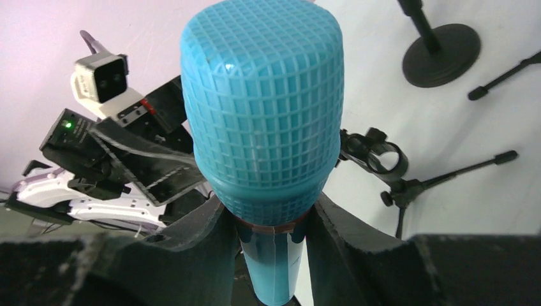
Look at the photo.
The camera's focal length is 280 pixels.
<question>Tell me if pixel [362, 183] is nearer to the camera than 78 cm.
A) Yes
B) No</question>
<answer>A</answer>
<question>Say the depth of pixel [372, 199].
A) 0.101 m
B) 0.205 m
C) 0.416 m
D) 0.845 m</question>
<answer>C</answer>
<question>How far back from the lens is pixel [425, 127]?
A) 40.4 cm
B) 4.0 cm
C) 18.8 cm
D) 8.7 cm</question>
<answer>A</answer>
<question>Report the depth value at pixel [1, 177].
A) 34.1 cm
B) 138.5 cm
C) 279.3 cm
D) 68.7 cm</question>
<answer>D</answer>
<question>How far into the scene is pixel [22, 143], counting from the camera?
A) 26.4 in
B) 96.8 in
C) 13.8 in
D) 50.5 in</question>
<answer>A</answer>
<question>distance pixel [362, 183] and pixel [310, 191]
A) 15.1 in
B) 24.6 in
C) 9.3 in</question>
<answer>A</answer>
